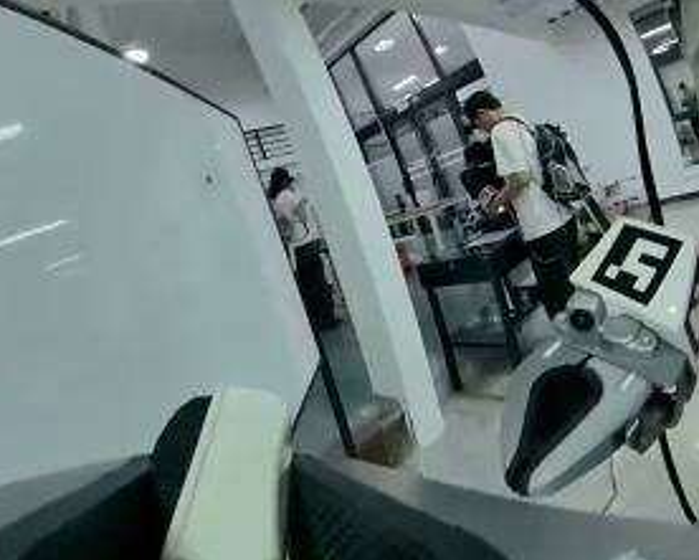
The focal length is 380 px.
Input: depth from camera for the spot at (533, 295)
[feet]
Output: Approximately 8.8 feet
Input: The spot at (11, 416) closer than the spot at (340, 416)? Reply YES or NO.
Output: YES
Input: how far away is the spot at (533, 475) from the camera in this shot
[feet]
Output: Approximately 0.7 feet
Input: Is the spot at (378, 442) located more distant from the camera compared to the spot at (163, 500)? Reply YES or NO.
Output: YES
